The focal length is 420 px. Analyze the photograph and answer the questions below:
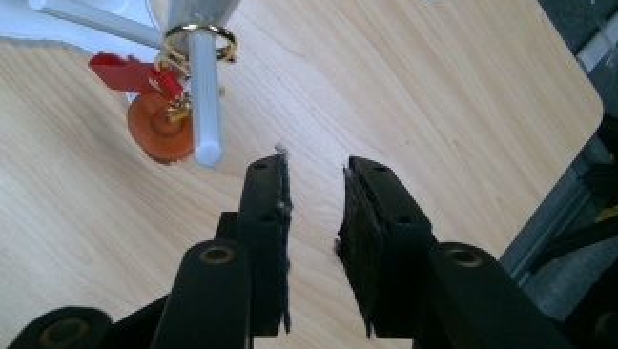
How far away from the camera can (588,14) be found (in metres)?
1.576

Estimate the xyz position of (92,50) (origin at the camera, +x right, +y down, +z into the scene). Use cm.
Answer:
(-14.7, -8.4, 27.2)

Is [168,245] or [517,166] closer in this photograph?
[168,245]

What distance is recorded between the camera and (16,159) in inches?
10.51

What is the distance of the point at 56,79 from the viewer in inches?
10.83

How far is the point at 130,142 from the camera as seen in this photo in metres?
0.294

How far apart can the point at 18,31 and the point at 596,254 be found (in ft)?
5.884

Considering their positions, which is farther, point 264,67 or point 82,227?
point 264,67

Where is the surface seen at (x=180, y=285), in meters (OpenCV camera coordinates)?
(-0.020, 0.017, 0.063)

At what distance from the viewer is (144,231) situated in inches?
11.77

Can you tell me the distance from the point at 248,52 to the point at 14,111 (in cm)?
17.2

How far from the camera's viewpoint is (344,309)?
0.364 m

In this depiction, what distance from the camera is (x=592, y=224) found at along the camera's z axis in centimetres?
151.2

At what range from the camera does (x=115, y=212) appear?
0.955ft

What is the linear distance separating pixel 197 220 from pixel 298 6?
19.1cm

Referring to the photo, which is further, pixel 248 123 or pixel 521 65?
pixel 521 65

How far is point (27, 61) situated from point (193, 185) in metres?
0.141

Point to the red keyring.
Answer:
(149, 107)
